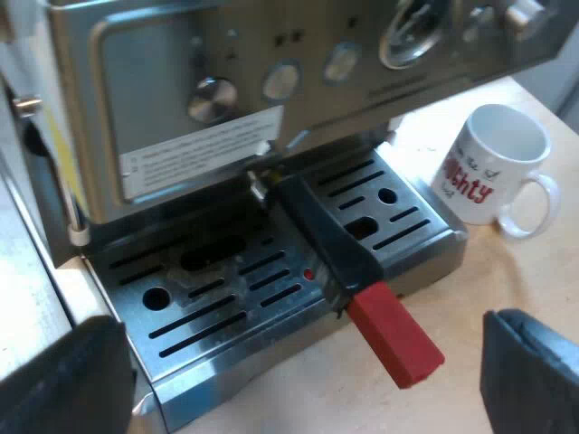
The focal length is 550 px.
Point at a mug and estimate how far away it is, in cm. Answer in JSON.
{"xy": [493, 163], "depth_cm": 49.4}
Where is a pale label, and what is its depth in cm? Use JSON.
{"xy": [199, 154], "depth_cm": 21.6}
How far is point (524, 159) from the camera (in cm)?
54.0
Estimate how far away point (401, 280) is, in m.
0.453
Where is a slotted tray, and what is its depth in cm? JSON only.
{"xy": [270, 361], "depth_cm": 40.6}
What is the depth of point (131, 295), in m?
0.384
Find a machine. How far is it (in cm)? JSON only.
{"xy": [270, 90], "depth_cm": 21.4}
